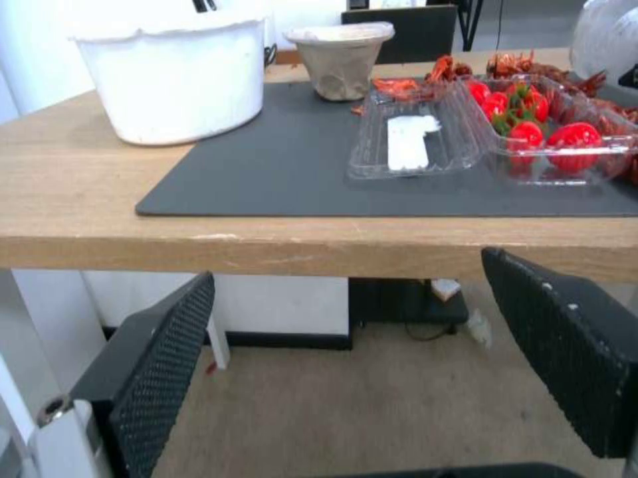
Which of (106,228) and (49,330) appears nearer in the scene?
(106,228)

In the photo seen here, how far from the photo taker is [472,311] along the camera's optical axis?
118.5 centimetres

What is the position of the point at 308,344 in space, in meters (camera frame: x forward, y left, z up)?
(1.135, 0.032, -0.271)

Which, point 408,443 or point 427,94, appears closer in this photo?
point 427,94

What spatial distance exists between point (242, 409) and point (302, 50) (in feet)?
2.71

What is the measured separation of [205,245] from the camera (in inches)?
8.82

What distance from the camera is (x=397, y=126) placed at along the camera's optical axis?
1.145ft

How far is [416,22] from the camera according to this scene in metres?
0.64

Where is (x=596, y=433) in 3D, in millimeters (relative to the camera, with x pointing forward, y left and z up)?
(71, -62, -32)

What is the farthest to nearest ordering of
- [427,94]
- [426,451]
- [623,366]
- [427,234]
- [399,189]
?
1. [426,451]
2. [427,94]
3. [399,189]
4. [427,234]
5. [623,366]

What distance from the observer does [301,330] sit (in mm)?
1129

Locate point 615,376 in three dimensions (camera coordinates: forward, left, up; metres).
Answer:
(0.066, -0.061, -0.021)

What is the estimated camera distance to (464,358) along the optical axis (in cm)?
107.3

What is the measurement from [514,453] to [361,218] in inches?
35.82

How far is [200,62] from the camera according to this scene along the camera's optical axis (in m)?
0.33

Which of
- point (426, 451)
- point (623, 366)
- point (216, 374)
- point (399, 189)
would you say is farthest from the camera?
point (216, 374)

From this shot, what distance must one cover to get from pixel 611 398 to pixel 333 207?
0.18 metres

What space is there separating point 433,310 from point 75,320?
1.20 metres

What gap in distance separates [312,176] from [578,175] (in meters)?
0.20

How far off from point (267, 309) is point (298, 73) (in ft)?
2.11

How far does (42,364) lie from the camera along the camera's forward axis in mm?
478

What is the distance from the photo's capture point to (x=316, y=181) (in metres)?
0.27

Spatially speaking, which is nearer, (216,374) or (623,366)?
(623,366)
